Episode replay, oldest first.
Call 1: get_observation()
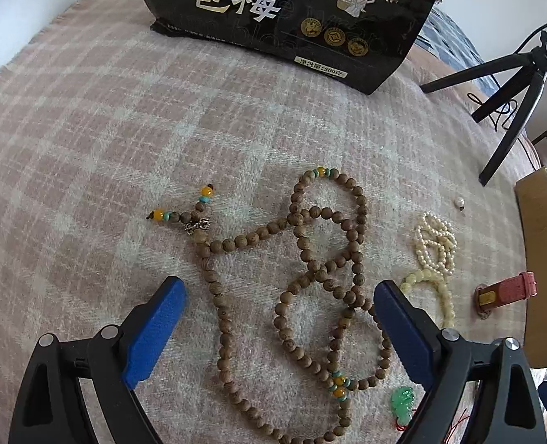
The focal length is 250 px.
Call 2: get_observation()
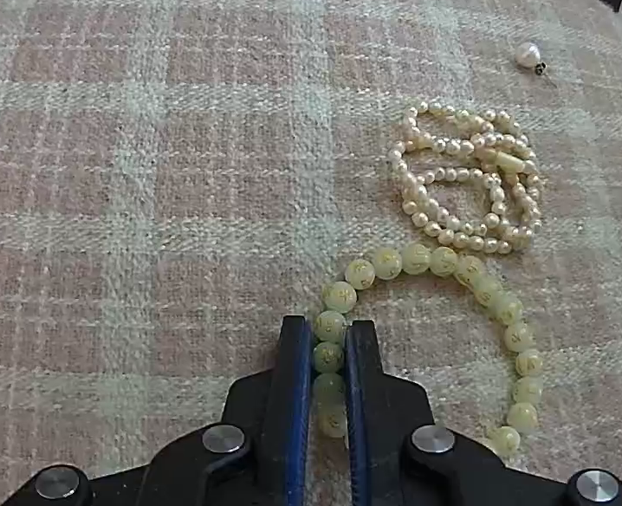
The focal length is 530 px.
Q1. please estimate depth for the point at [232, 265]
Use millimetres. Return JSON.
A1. {"estimate_mm": 128}

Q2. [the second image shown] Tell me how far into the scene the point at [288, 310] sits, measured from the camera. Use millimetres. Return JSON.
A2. {"estimate_mm": 127}

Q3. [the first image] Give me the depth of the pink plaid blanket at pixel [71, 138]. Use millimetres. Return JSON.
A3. {"estimate_mm": 121}

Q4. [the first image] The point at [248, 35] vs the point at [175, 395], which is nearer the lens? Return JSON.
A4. {"estimate": "point at [175, 395]"}

